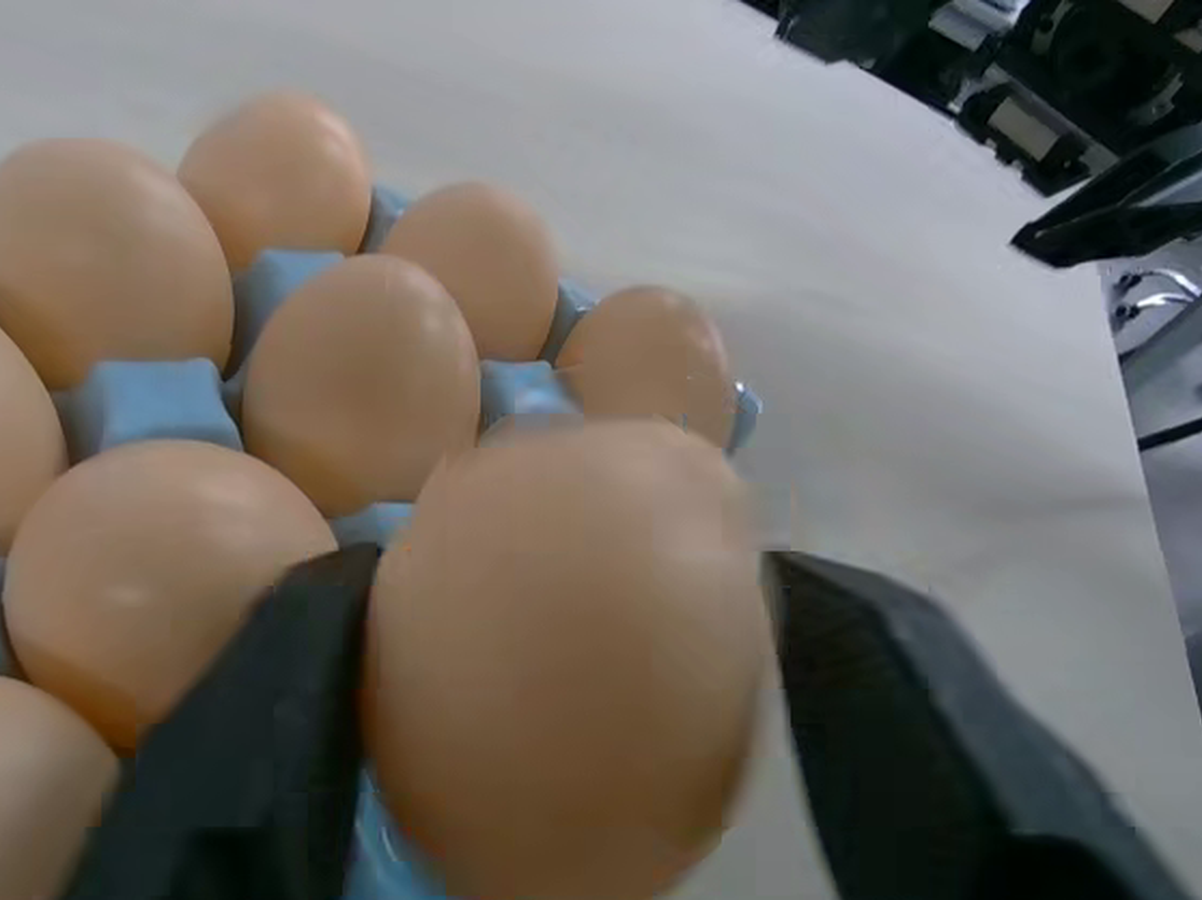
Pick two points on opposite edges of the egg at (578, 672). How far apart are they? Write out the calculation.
Actual span ≈ 3.8 cm
Endpoints: (365, 672), (763, 672)
Span in the image = 763 - 365 = 398 px
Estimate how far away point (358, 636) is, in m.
0.08
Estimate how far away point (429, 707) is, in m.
0.08
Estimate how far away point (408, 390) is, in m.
0.14
